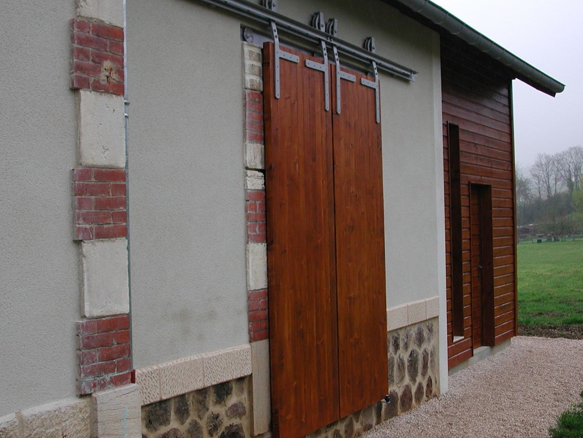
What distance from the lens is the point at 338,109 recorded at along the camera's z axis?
496cm

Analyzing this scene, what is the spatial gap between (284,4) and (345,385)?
3.18 m

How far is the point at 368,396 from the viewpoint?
17.0 ft

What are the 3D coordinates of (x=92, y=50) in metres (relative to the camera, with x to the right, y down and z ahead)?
(-0.98, -0.83, 2.83)

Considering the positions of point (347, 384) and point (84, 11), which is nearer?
point (84, 11)

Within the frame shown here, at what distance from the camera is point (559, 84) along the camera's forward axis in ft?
30.0

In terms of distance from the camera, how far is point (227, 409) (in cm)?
387

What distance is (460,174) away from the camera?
7644mm

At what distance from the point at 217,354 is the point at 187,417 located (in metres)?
0.43

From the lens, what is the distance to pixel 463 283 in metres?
7.78

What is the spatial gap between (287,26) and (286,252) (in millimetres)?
1774

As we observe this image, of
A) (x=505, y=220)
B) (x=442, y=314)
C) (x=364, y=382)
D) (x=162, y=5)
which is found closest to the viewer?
(x=162, y=5)

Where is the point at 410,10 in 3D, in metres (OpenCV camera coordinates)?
(1.25, -2.19, 6.08)

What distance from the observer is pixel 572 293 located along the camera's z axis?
1575cm

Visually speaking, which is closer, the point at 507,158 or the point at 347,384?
the point at 347,384

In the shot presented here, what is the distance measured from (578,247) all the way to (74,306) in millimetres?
33514

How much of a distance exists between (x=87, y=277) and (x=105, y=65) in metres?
1.06

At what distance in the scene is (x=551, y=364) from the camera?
7.87 metres

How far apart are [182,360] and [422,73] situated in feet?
14.6

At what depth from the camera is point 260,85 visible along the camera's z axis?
4.28 m

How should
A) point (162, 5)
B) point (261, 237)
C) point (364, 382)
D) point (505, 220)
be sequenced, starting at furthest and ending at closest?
point (505, 220), point (364, 382), point (261, 237), point (162, 5)

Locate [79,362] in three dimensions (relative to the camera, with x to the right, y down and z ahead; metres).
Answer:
(-1.01, 0.68, 2.74)

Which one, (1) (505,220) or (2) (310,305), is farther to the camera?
(1) (505,220)
